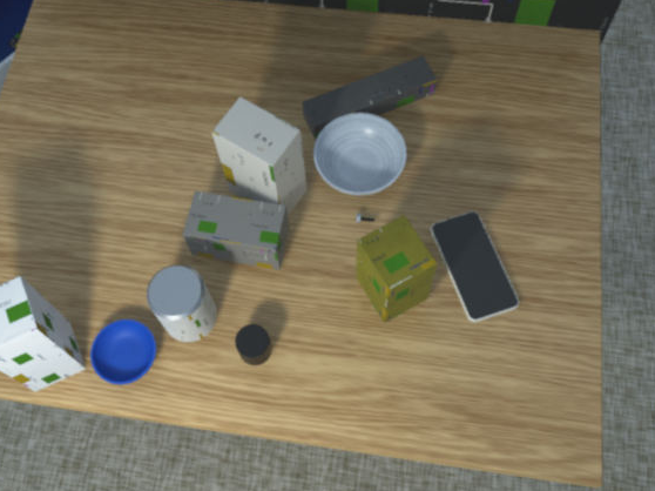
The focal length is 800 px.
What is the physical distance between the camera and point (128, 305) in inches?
43.71

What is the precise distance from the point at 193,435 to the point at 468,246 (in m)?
0.83

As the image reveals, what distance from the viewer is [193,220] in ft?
3.53

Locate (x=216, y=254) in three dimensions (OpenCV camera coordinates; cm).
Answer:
(-15.5, 1.2, 111.4)

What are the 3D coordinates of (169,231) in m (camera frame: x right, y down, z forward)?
(-0.229, -0.019, 1.152)

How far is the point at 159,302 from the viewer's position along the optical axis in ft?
3.27

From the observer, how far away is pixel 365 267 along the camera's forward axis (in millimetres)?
1025

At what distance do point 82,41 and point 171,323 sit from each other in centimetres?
55.4

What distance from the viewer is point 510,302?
1.09 m

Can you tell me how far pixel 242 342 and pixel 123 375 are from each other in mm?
170

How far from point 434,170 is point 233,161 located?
30.8 cm

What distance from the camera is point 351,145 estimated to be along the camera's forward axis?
47.00 inches

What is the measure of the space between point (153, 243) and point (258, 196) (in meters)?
0.17

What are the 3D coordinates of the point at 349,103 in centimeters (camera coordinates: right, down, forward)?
(3.2, -20.9, 118.0)

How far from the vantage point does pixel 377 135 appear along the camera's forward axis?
118.7cm

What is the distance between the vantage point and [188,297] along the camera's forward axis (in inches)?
39.23

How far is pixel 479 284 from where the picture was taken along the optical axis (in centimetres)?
110.2
